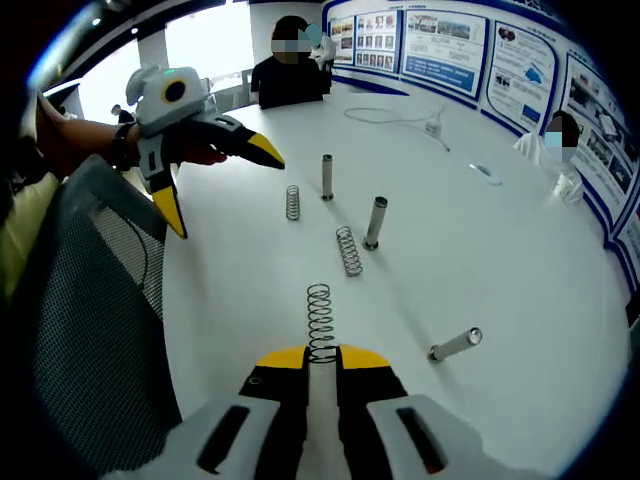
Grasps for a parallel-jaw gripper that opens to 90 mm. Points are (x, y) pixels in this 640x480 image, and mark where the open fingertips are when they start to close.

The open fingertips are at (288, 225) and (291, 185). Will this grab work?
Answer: Yes

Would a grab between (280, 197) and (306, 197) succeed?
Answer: Yes

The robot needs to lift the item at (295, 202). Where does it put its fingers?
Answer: [[281, 204], [305, 203]]

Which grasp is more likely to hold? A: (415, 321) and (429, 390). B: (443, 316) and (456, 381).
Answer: B

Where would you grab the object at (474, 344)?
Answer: [[444, 325], [460, 370]]

